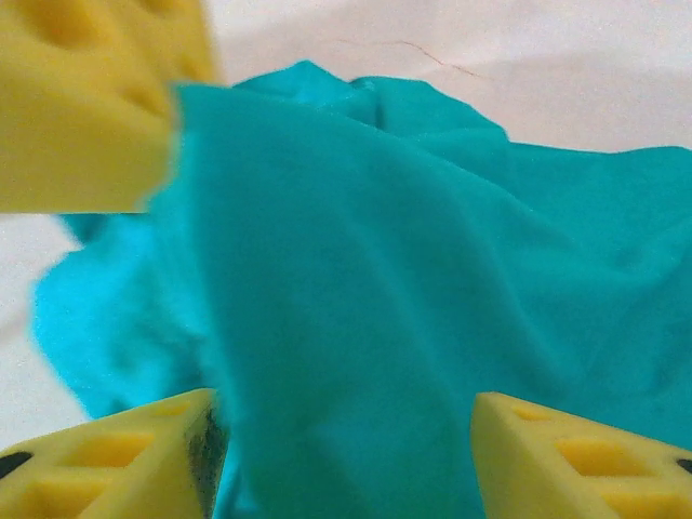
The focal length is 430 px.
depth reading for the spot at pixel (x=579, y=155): 26.4 cm.
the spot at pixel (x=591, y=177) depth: 25.6 cm.
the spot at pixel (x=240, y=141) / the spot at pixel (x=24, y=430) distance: 22.1 cm.
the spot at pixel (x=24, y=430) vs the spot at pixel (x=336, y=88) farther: The spot at pixel (x=336, y=88).
